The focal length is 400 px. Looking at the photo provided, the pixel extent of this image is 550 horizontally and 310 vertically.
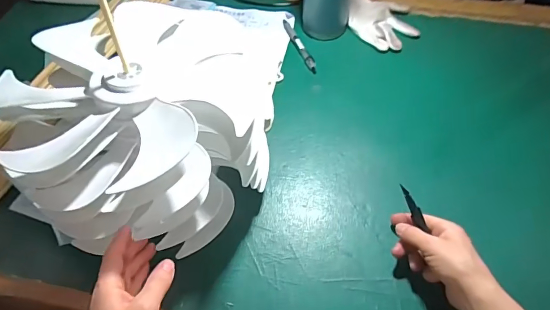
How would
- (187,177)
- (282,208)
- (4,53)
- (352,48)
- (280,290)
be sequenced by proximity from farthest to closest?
(4,53), (352,48), (282,208), (280,290), (187,177)

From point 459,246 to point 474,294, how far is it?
1.89 inches

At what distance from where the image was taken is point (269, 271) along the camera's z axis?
466mm

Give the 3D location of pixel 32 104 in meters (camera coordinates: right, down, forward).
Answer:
(-0.250, -0.052, 0.410)

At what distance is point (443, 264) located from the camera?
0.396 meters

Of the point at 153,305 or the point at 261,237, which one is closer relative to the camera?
the point at 153,305

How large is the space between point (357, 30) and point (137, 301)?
56.6cm

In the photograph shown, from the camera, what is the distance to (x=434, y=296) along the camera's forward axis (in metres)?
0.447

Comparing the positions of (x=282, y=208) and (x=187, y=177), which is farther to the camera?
(x=282, y=208)

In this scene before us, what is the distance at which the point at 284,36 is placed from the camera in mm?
698

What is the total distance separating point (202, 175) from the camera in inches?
15.68

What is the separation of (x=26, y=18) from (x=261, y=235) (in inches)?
26.98

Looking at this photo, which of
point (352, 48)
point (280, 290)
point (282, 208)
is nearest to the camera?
point (280, 290)

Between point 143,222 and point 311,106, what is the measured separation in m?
0.330

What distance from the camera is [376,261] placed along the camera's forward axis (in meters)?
0.472

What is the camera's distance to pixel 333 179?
1.773 ft

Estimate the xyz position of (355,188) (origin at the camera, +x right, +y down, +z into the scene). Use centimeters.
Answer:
(10.8, 4.5, 53.1)

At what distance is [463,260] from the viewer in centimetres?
38.8

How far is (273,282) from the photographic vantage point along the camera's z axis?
0.459m

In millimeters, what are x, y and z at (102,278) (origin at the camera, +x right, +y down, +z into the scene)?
(-149, 106, 343)

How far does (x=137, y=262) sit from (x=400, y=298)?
0.289 metres

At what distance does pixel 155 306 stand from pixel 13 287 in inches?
9.80

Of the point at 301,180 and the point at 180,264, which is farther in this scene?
the point at 301,180
